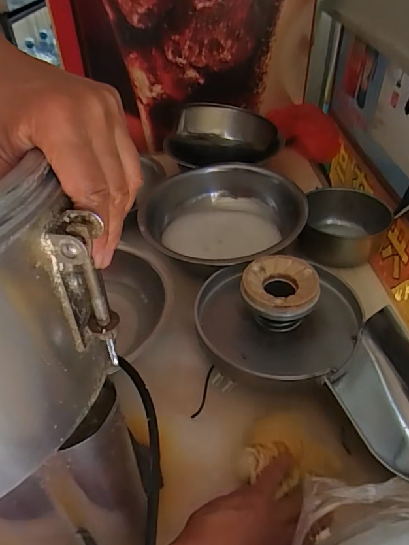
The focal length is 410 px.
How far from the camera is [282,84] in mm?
1130

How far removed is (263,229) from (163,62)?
0.555 m

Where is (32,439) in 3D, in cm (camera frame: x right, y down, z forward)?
(-9.7, 9.4, 22.9)

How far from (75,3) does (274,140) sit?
25.69 inches

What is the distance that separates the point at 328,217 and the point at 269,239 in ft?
0.531

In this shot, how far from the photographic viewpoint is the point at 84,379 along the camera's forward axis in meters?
0.250

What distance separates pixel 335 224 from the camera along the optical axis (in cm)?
88.5

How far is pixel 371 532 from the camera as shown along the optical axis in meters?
0.345

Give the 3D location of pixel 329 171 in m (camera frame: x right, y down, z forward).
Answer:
(0.372, -0.300, 1.209)

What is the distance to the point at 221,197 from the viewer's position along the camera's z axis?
2.959 feet

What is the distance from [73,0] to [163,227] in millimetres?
710

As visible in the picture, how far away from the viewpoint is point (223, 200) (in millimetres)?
901

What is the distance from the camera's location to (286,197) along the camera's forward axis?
2.749 ft

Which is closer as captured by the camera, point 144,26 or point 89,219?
point 89,219

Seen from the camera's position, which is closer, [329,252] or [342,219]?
[329,252]

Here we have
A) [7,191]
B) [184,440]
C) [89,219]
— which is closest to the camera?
[7,191]

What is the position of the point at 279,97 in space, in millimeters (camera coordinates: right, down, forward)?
(216, -506, 1172)

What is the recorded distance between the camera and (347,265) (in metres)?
0.792

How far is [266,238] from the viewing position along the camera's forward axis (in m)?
0.822

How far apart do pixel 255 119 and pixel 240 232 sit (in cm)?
26.2

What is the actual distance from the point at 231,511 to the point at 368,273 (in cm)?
54.8

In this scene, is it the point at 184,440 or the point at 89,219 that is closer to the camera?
the point at 89,219

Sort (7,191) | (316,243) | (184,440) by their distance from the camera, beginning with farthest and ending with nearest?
(316,243) > (184,440) > (7,191)
